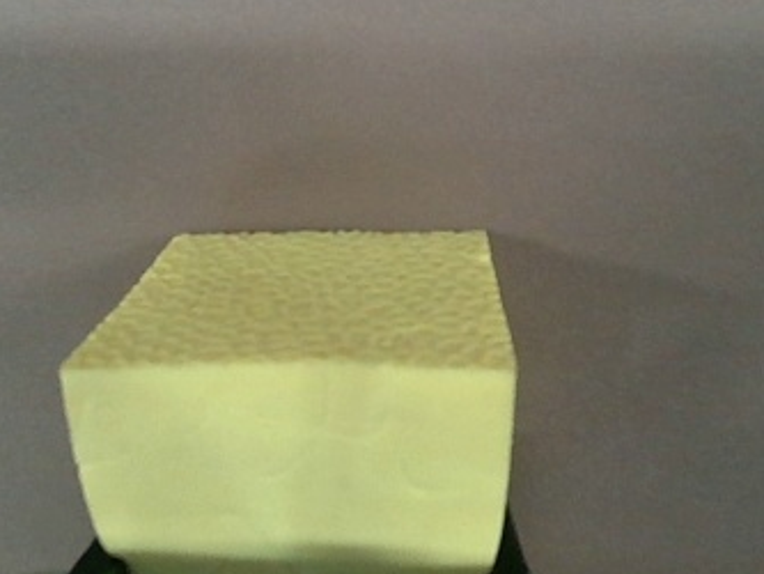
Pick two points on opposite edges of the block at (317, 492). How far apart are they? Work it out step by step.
Real size ≈ 5.6 cm
Opposite edges: (83, 492), (505, 492)
Size in the image = 505 - 83 = 422 px
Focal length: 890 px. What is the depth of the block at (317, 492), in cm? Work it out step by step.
Depth = focal length · real size / size in the image = 890 · 5.6 / 422 = 11.8 cm
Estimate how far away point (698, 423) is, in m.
0.18
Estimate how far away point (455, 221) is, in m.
0.17
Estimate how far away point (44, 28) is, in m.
0.16
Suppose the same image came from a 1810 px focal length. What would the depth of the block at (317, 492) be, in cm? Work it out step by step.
Depth = focal length · real size / size in the image = 1810 · 5.6 / 422 = 24.0 cm
